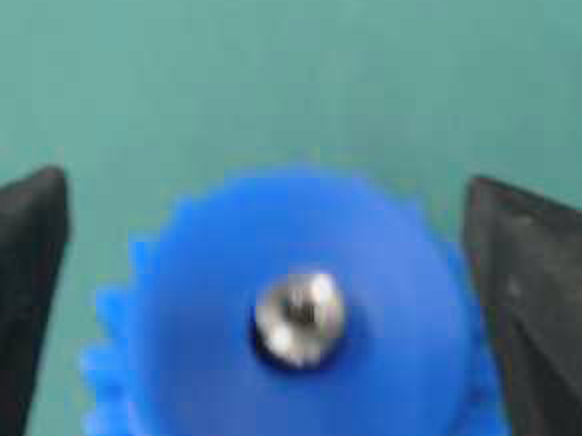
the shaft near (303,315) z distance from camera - 18 cm.
